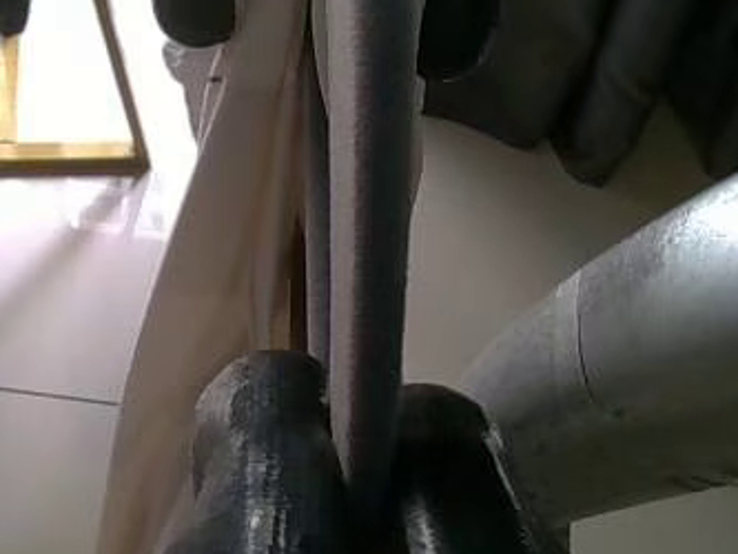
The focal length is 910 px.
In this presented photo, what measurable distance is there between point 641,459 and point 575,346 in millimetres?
45

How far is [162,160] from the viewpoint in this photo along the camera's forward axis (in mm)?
1072

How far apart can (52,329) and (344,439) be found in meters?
0.908

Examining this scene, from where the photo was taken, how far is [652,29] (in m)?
1.092

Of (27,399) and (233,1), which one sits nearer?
(233,1)

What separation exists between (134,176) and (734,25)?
75.3cm

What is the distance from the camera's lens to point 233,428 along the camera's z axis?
0.258ft

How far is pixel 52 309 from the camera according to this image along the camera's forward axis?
0.927m

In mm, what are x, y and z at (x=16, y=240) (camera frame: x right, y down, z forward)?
(-395, -41, 964)

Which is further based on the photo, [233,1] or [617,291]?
[617,291]

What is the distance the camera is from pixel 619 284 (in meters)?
0.310

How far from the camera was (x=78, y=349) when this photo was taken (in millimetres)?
909

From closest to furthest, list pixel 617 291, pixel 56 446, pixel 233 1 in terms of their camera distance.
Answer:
1. pixel 233 1
2. pixel 617 291
3. pixel 56 446

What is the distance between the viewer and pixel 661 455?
12.42 inches

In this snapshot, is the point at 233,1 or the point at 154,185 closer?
the point at 233,1

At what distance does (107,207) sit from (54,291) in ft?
0.415

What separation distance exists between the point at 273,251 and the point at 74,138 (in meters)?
0.978

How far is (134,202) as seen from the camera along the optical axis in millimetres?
1022

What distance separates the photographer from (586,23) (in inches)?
44.46

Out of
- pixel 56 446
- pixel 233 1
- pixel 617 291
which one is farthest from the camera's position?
pixel 56 446

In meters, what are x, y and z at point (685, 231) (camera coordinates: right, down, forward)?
(0.100, -0.014, 0.300)

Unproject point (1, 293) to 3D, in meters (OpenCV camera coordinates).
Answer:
(-0.397, 0.018, 0.924)
